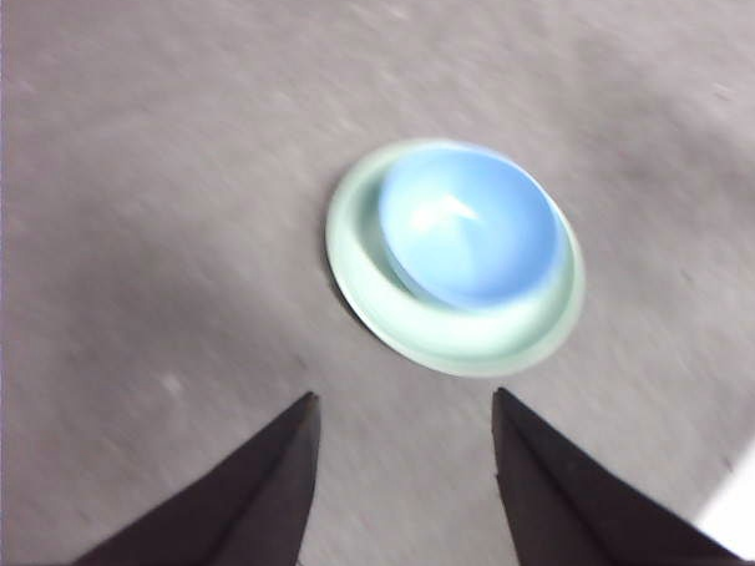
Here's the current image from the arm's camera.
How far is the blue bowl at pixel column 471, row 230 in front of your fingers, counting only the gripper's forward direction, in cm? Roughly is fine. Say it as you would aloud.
thirty-four centimetres

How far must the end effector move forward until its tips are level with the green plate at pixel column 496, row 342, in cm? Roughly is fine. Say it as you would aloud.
twenty-seven centimetres

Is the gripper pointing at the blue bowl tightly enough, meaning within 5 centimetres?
nope

